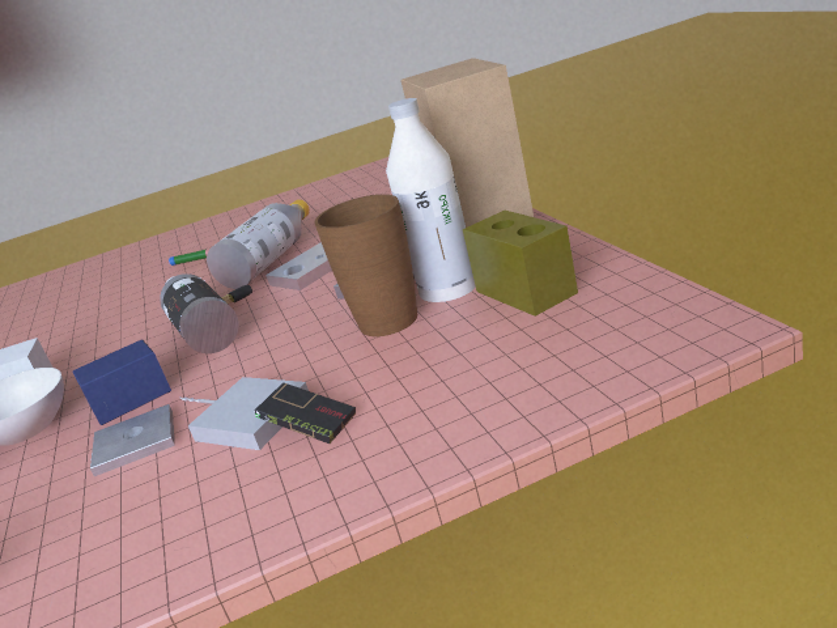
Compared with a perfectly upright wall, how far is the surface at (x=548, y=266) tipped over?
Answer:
0°.
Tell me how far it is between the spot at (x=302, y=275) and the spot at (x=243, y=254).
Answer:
0.09 meters.
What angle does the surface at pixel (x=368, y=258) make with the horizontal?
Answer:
86°.
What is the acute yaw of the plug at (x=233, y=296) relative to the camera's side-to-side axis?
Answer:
40°.
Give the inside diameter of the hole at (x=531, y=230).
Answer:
0.03 meters.
